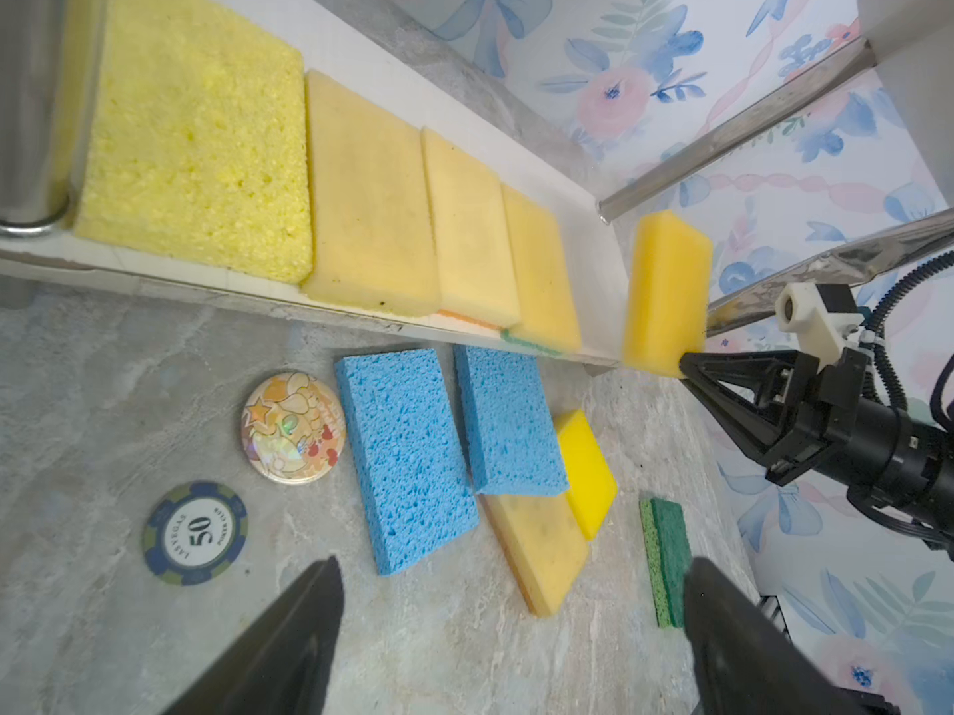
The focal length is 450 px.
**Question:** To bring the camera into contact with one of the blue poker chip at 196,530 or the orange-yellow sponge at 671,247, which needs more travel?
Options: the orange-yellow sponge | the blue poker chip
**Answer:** the orange-yellow sponge

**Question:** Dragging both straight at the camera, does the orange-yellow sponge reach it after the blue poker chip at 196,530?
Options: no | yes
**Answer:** yes

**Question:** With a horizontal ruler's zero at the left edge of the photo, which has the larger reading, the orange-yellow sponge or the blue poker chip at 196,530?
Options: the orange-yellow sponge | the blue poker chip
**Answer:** the orange-yellow sponge

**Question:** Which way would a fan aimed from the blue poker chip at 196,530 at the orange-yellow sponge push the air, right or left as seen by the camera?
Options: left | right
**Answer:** right

